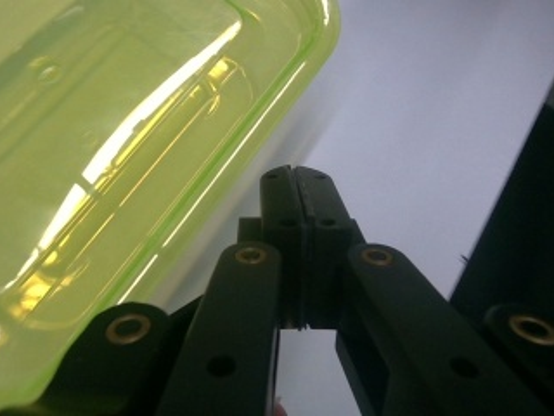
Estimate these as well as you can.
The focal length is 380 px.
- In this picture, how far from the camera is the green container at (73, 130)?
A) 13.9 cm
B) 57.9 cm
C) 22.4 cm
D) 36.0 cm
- A
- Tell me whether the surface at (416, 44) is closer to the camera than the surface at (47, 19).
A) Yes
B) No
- B
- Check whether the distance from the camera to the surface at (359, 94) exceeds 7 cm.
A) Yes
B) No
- A
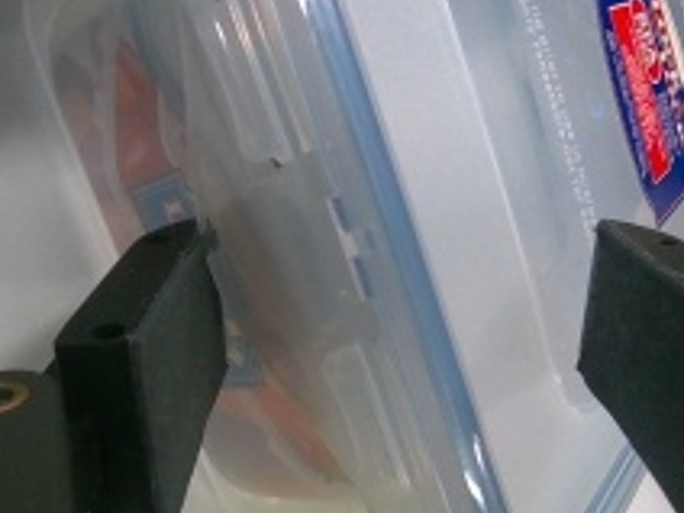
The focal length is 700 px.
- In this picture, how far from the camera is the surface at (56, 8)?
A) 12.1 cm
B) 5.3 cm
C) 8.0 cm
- A
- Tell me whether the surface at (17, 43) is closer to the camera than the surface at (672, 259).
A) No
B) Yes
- A
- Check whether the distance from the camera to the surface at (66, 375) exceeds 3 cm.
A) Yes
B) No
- A
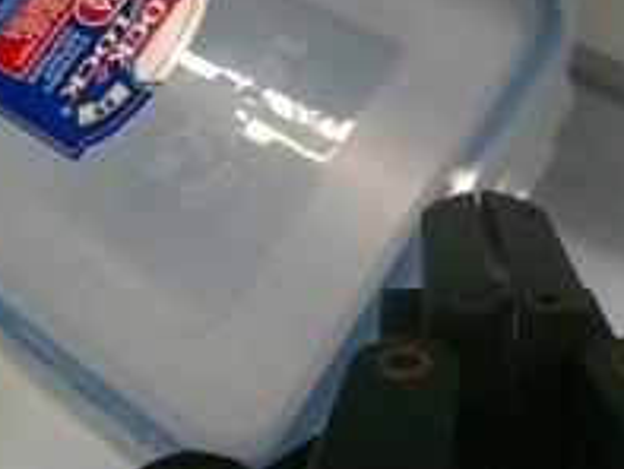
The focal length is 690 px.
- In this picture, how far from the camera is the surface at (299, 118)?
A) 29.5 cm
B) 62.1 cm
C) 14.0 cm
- C
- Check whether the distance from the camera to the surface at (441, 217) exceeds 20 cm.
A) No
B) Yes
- A
